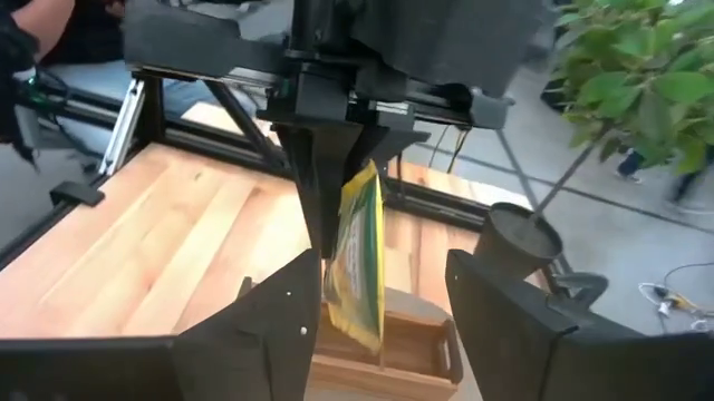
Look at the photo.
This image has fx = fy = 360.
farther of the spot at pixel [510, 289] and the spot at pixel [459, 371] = The spot at pixel [459, 371].
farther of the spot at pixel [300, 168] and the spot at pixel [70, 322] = The spot at pixel [70, 322].
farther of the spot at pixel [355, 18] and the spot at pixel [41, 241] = The spot at pixel [41, 241].
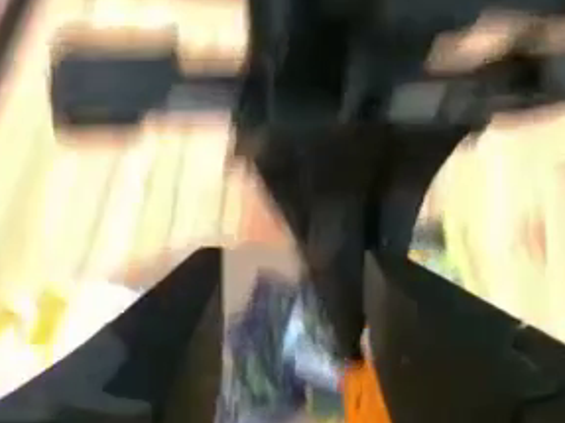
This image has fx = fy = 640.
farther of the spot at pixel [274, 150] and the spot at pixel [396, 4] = The spot at pixel [274, 150].
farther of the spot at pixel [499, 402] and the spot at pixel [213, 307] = The spot at pixel [213, 307].
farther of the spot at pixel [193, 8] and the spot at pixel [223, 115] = The spot at pixel [193, 8].
